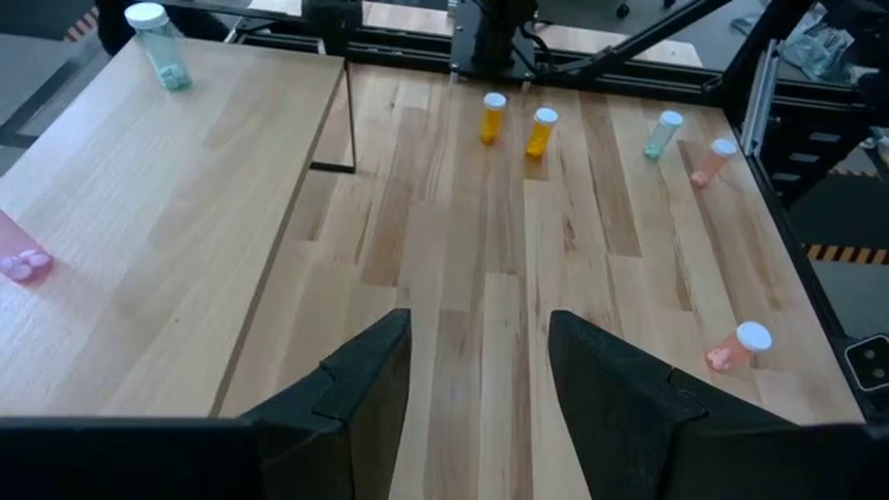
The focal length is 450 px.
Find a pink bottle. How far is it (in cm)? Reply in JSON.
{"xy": [748, 340], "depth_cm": 38.9}
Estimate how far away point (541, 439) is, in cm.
38.6
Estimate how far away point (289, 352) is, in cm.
40.8
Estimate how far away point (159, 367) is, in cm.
24.9
